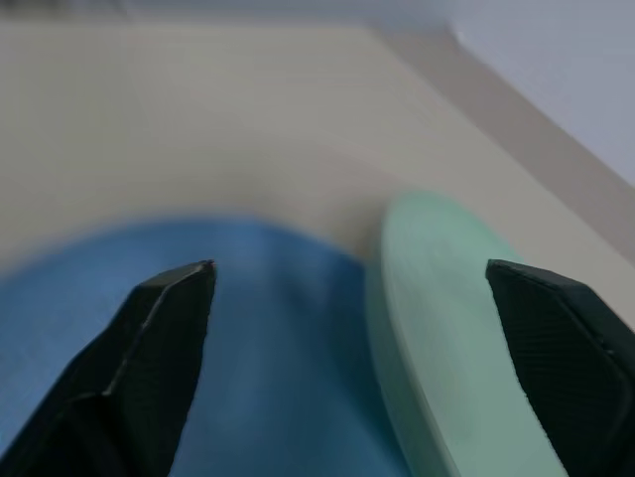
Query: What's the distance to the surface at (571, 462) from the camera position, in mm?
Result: Around 68mm
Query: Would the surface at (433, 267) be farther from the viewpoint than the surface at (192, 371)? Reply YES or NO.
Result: YES
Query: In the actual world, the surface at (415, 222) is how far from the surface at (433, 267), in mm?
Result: Around 29mm
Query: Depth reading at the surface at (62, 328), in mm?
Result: Around 120mm
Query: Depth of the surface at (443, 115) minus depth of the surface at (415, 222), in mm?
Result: Around 162mm
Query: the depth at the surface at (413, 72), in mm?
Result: Around 431mm
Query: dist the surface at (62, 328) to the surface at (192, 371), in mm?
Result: Around 66mm
